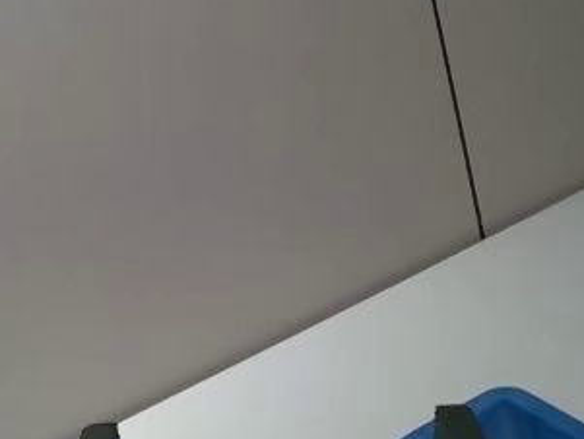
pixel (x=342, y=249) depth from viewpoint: 59.3 cm
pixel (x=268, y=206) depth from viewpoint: 55.5 cm
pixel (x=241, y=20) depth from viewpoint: 51.2 cm
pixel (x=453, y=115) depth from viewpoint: 61.1 cm
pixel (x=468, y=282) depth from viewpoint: 52.9 cm
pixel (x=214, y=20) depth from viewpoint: 50.3 cm
